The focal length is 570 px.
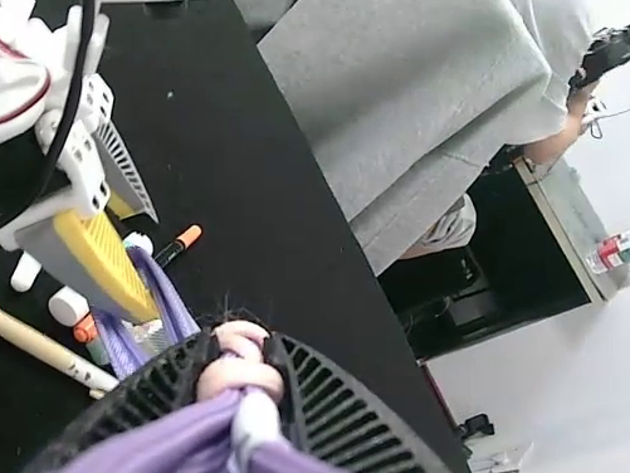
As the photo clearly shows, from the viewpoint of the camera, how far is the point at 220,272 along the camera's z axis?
0.440m

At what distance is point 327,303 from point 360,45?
318 mm

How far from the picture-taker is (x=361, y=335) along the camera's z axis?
1.781 feet

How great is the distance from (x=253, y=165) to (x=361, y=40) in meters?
0.228

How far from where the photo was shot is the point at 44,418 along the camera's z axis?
292mm

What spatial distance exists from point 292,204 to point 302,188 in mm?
36

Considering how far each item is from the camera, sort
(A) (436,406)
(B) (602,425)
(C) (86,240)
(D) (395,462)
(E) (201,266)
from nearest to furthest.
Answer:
(D) (395,462) → (C) (86,240) → (E) (201,266) → (A) (436,406) → (B) (602,425)

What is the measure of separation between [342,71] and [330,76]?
0.053ft

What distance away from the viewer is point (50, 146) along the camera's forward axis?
18.2cm

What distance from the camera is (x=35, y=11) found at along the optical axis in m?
0.422

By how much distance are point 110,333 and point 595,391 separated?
1604 mm

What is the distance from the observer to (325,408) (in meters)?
0.101

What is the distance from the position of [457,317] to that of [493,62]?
3.627 ft

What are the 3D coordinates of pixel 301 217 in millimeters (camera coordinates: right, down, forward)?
(-14, -19, 563)

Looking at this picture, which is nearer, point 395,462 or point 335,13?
point 395,462

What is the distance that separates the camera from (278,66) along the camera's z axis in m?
0.703

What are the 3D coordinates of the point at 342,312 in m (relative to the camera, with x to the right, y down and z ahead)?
(0.026, 0.071, 0.536)

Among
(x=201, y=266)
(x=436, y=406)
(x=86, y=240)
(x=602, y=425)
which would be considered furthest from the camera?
(x=602, y=425)

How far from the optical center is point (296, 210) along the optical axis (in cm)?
56.1

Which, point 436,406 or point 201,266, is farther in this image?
point 436,406

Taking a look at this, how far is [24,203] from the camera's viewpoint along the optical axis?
190 millimetres

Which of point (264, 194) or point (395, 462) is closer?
point (395, 462)

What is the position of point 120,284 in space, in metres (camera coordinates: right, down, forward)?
(-0.080, 0.020, 0.230)
